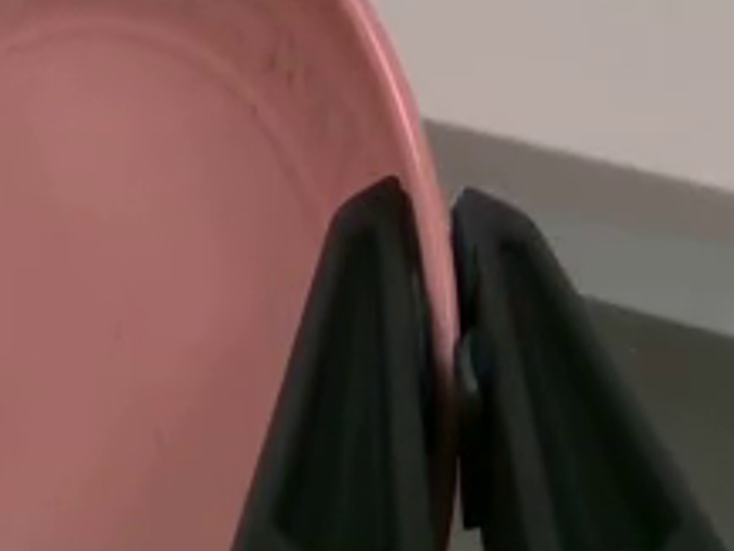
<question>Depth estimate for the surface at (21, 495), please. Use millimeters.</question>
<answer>approximately 158 millimeters</answer>
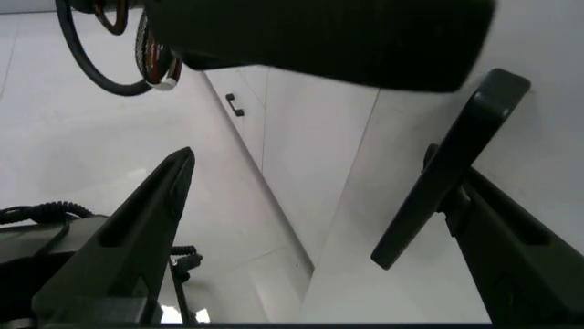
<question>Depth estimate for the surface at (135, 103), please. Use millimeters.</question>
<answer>approximately 1128 millimeters</answer>
